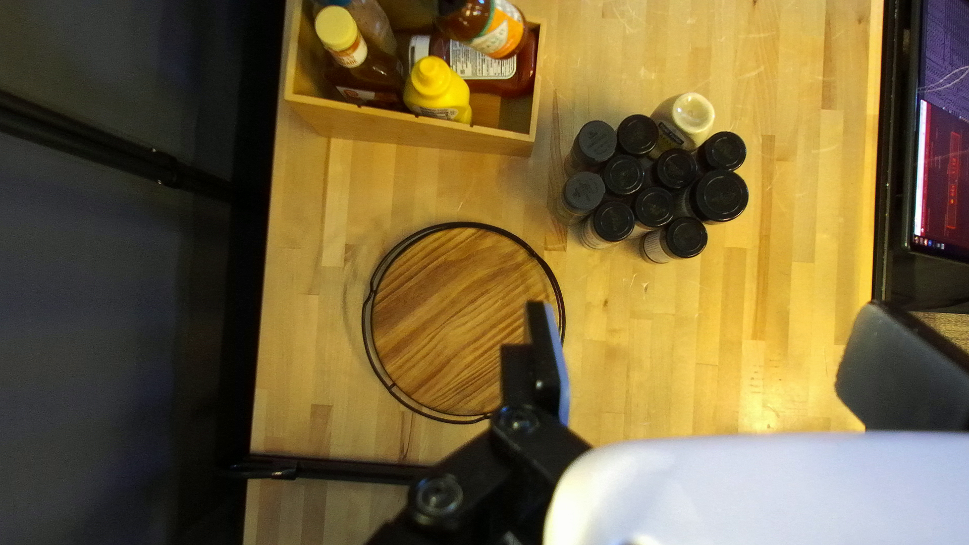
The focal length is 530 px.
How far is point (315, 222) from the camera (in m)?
0.68
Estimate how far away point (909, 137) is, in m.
0.65
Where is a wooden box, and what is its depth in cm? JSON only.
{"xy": [499, 133], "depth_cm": 60.4}
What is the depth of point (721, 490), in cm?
7.3
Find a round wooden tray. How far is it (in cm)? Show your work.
Location: (455, 280)
Edges: (387, 388), (524, 242)
Span in the image = √((524 - 387)² + (388 - 242)²) = 200 px
Real span ≈ 24.5 cm
Distance = focal length · real span / span in the image = 530 · 24.5 / 200 = 64.9 cm
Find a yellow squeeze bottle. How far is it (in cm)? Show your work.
Location: (435, 90)
Edges: (435, 117), (445, 62)
Span in the image = √((445 - 435)² + (117 - 62)²) = 56 px
Real span ≈ 6.0 cm
Distance = focal length · real span / span in the image = 530 · 6.0 / 56 = 56.8 cm
